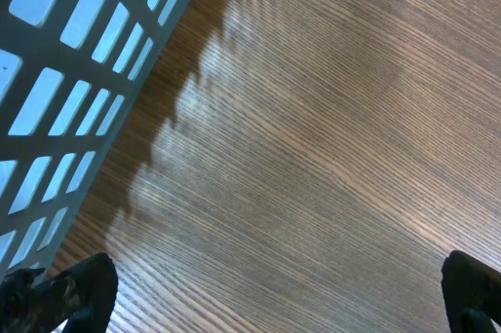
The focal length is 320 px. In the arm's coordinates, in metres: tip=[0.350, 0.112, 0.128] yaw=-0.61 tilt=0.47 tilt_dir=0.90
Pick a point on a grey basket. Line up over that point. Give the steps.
Grey basket: pixel (69, 37)
Where the gripper would land: (273, 206)
Gap right in the image ≈ -0.088 m
Gap up in the image ≈ 0.085 m
Image right, in the arm's axes = (cos(yaw), sin(yaw)) = (cos(-0.61), sin(-0.61)) = (0.820, -0.573)
Image up, in the arm's axes = (-sin(yaw), cos(yaw)) = (0.573, 0.820)
Move = gap right * image right + gap up * image up = -0.088 * (0.820, -0.573) + 0.085 * (0.573, 0.820) = (-0.023, 0.120) m
New position = tip + move = (0.350, 0.112) + (-0.023, 0.120) = (0.327, 0.232) m
Distance to move = sqrt((-0.023)^2 + 0.120^2) = 0.122 m
Already lined up (within 0.02 m)? 0.122 >= 0.02, so no
